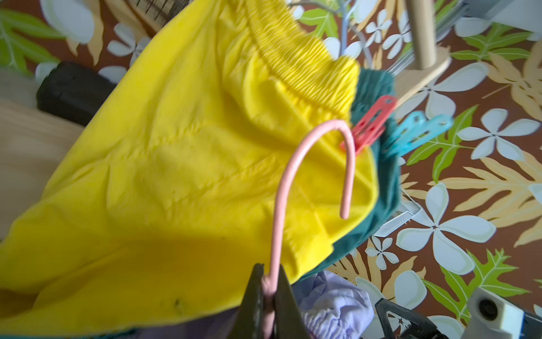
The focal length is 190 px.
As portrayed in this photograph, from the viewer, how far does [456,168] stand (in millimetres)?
567

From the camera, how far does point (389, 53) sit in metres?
0.712

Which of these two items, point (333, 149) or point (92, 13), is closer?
point (333, 149)

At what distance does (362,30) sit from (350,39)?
0.146ft

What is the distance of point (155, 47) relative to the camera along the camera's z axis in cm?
26.2

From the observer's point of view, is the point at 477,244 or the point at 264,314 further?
the point at 477,244

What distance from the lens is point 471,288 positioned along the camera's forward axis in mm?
486

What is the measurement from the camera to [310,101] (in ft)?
0.500

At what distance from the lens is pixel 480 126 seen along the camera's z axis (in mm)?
558

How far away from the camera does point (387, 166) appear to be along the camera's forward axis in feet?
0.558

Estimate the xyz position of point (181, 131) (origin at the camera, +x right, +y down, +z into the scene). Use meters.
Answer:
(-0.108, -0.041, 0.231)

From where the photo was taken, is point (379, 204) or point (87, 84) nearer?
point (379, 204)

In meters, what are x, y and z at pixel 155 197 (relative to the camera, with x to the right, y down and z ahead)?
(-0.114, 0.028, 0.189)

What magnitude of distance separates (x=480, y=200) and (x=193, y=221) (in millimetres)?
731

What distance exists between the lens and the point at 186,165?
0.659ft

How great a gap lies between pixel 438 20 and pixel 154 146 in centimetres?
99.3

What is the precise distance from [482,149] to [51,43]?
3.565 ft
